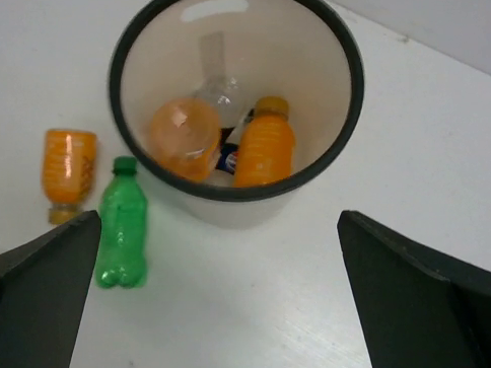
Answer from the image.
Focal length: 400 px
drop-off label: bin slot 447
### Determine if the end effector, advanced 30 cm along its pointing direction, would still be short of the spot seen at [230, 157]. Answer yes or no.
no

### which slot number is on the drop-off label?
The drop-off label says slot 447.

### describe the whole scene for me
A white container with a black rim stands on a pale surface with several bottles inside it, at least one of them orange. A green bottle and another orange one lie on the surface to its left. Two dark gripper fingers come in from the lower left and right edges.

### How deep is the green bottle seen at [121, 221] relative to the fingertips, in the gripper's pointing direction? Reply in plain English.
That'd be 17.8 cm.

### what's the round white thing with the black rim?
It's an open container, like a bin or bucket, with some bottles inside.

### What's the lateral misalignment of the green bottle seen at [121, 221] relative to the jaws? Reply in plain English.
11.7 cm left to line up with the green bottle seen at [121, 221].

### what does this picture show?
A gripper's view of a black-rimmed white container holding bottles, with two more bottles lying beside it on a light surface.

